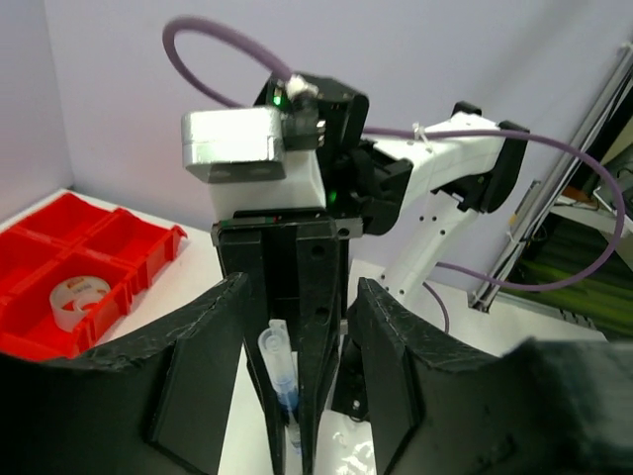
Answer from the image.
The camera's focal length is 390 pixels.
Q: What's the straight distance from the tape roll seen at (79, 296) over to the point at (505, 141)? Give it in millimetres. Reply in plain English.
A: They're about 669mm apart.
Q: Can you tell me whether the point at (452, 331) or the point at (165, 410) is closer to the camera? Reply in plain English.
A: It looks like the point at (165, 410) is nearer.
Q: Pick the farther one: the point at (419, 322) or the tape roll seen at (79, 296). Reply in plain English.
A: The tape roll seen at (79, 296), by depth.
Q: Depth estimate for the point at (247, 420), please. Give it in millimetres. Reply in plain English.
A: That's 550mm.
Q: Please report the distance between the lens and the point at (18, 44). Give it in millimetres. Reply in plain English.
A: Roughly 699mm from the viewpoint.
